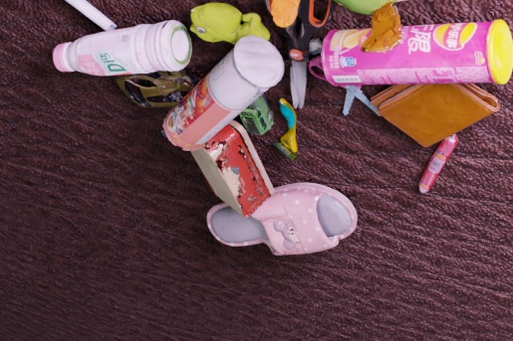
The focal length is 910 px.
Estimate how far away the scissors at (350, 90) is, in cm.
117.7
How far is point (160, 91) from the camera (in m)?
1.30
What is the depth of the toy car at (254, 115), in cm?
128.0
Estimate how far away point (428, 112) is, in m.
1.11
